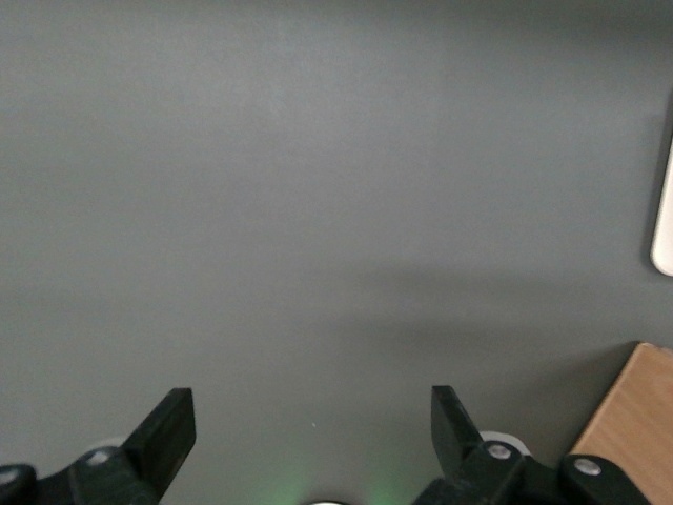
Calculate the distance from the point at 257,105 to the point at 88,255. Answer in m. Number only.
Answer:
0.338
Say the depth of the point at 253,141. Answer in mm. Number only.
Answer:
556
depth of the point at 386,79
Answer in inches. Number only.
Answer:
20.8
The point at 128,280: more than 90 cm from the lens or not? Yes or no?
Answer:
no
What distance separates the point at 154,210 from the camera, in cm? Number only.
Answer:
58.6
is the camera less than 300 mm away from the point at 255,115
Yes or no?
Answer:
no
